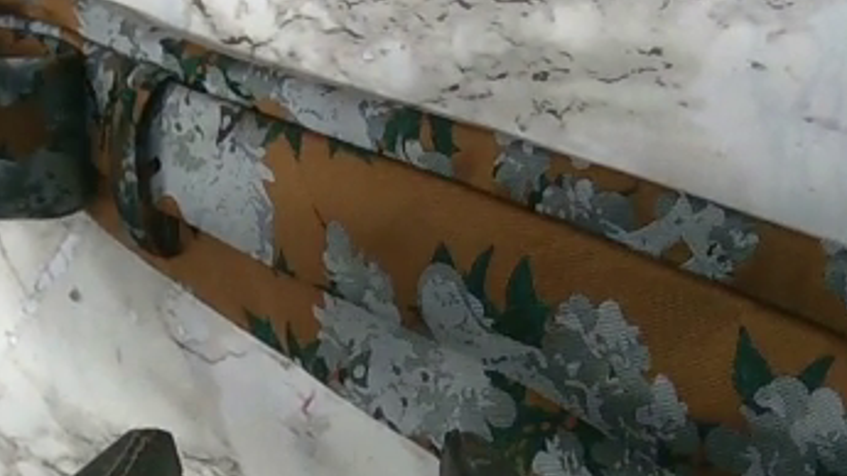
Q1. Tell me how far into the scene the fabric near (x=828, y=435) sits, measured from the camera.
a. 226 mm b. 86 mm c. 139 mm
A1. c. 139 mm

Q2. How far across, left or right, is the fabric from the jaws?
a. 77 mm to the left b. 77 mm to the right
A2. b. 77 mm to the right

